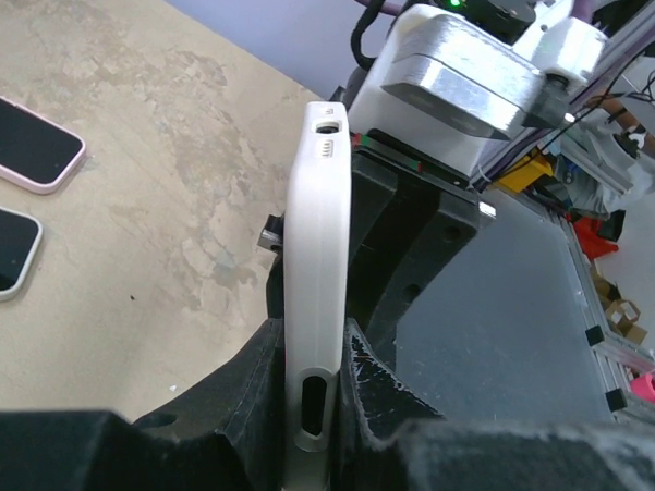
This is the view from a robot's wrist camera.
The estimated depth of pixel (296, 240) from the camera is 8.6cm.
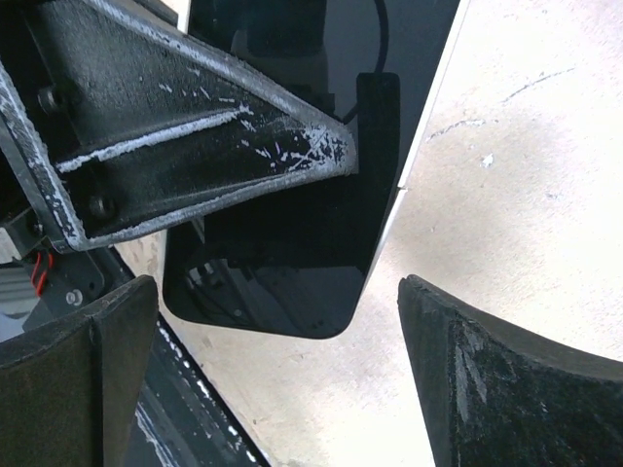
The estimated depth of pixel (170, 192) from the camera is 12.1cm.
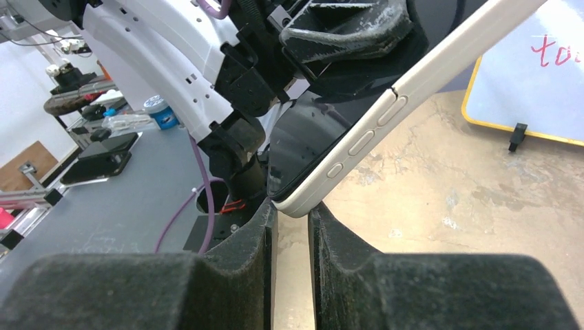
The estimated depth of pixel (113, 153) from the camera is 71.6cm.
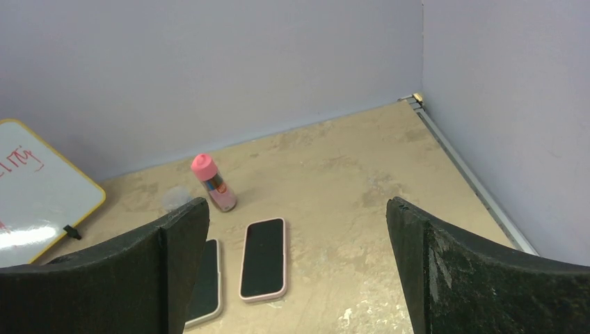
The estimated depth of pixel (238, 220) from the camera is 59.4cm.
